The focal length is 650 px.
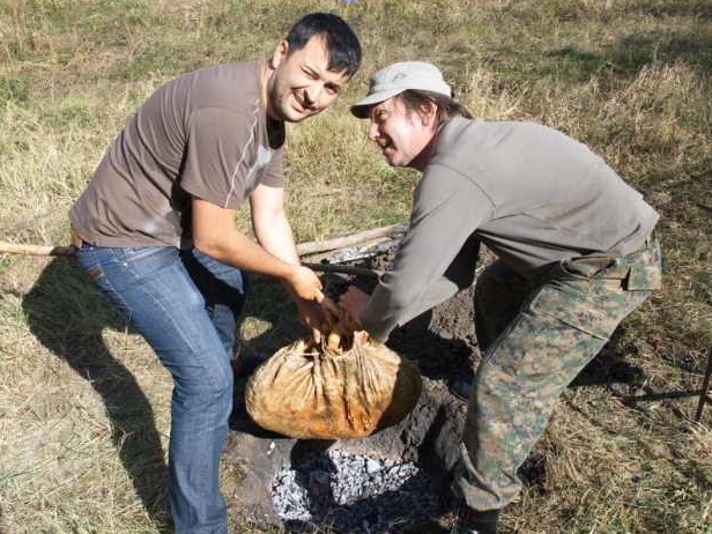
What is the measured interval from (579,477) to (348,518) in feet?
3.73

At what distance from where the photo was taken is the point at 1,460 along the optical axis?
3217mm

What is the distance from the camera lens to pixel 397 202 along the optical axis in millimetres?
5327

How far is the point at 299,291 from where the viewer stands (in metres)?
2.71

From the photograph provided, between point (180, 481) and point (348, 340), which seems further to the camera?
point (348, 340)

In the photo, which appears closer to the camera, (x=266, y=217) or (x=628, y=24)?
(x=266, y=217)

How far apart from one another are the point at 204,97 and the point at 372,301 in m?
0.93

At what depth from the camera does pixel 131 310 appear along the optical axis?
2.42m

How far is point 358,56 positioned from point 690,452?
2300 millimetres

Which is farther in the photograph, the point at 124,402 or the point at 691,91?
the point at 691,91

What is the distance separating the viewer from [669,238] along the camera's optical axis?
14.9 feet

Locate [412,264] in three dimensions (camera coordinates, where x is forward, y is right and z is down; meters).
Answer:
(2.14, 0.19, -0.01)

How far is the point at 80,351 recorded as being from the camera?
157 inches

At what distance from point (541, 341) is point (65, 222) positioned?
395 centimetres

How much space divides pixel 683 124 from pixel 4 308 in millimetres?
5910

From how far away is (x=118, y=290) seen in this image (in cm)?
242

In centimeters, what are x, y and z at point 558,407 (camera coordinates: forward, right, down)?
(327, 103, 71)

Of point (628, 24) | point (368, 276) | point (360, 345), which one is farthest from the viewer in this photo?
point (628, 24)

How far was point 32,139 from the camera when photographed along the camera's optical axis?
19.8ft

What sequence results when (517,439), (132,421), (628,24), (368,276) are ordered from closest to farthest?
(517,439) < (132,421) < (368,276) < (628,24)

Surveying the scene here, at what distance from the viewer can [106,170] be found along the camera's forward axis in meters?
2.47

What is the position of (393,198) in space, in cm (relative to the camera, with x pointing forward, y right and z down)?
(543, 32, -58)

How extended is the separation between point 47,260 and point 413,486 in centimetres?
305
